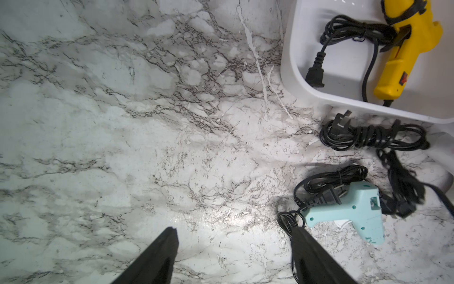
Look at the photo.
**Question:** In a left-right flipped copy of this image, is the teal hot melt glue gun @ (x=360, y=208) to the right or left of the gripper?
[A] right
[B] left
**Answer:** B

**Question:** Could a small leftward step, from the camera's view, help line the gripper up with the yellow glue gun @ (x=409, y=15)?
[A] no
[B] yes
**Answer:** A

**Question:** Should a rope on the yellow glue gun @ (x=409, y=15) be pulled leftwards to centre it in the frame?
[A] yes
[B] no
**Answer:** A

